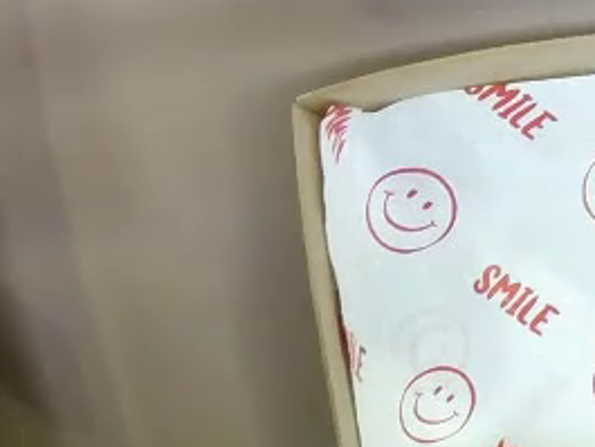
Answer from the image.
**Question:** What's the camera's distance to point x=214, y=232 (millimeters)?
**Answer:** 169 millimeters

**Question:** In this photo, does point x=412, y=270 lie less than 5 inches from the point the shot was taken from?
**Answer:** nope

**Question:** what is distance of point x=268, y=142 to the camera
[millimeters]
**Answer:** 165 millimeters

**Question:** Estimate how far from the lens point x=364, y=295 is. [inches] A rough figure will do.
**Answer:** 7 inches

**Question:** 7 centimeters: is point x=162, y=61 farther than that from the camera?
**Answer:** yep

